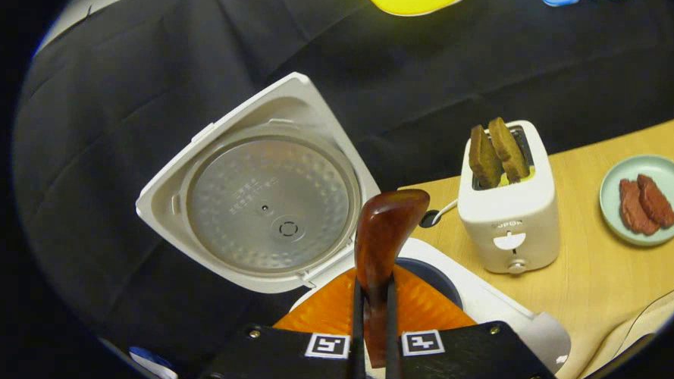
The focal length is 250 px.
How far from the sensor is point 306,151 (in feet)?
0.793

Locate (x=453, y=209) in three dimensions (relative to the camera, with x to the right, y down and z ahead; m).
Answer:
(0.258, 0.056, 0.502)

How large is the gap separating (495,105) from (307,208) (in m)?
0.553

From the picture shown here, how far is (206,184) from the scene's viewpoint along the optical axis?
225mm

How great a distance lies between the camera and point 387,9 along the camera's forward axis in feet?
1.441

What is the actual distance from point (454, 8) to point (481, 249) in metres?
0.592

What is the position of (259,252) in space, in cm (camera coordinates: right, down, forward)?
(-9.7, 8.9, 28.7)

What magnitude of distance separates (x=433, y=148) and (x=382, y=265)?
25.51 inches

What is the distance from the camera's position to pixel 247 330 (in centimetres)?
7.4

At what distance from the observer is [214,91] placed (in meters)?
0.740

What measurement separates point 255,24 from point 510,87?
0.868 meters

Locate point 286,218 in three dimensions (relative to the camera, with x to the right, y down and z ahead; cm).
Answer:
(-5.8, 3.9, 27.8)

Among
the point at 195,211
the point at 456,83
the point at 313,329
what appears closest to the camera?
the point at 313,329

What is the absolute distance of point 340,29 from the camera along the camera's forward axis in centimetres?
55.6

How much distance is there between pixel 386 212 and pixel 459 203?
246 mm

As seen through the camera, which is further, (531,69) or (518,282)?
(531,69)

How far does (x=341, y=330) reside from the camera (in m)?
0.085

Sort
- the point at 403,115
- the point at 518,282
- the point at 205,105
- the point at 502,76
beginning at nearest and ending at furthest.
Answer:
the point at 518,282 < the point at 502,76 < the point at 403,115 < the point at 205,105

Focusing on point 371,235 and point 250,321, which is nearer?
point 371,235

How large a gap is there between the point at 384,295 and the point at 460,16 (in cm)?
64.0

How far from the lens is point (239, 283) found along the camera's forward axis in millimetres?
287

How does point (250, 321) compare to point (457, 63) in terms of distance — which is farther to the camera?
point (250, 321)

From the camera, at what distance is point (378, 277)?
0.376 feet
